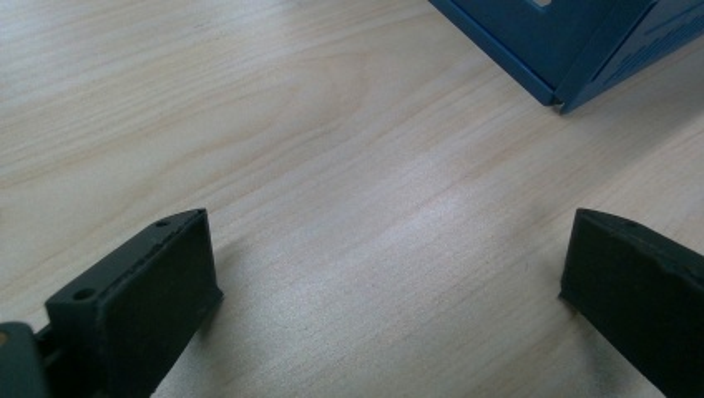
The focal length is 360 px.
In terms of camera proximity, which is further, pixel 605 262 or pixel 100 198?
pixel 100 198

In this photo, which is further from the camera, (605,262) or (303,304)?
(303,304)

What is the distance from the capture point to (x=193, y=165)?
111mm

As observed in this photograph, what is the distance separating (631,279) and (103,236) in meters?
0.126

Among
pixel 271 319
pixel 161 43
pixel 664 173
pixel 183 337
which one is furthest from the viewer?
pixel 161 43

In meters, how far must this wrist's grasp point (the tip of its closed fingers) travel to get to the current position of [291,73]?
0.063

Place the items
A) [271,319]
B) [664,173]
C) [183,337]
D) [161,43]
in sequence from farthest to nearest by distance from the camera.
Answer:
1. [161,43]
2. [664,173]
3. [271,319]
4. [183,337]

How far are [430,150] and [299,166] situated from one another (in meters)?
0.042

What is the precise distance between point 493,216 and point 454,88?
1.95 inches

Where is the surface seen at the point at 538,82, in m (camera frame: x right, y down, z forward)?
(0.064, -0.040, 0.122)

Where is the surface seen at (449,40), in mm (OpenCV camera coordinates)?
(38, -61, 138)

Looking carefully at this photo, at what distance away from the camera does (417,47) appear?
13.6 centimetres

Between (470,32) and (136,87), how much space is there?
4.88 inches

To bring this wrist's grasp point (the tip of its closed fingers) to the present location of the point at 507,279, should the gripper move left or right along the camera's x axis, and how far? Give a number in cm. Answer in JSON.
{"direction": "right", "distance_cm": 3.1}

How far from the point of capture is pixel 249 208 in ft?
0.343

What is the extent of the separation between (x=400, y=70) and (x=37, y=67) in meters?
0.132

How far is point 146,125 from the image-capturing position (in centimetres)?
11.8

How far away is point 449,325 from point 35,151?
0.442 ft

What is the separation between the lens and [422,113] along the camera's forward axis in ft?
0.397

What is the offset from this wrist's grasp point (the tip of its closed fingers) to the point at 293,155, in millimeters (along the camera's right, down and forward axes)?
(-29, -20, 1)

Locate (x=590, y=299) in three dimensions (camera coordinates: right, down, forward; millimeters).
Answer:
(52, 22, 77)

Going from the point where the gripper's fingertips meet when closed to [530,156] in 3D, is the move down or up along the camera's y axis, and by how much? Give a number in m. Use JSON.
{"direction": "up", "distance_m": 0.020}

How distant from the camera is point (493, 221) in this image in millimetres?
103

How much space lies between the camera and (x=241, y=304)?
9.2 centimetres

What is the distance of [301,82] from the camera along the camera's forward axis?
12.7cm

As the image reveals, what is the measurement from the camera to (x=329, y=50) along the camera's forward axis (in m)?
0.134

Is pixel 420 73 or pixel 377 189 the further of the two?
pixel 420 73
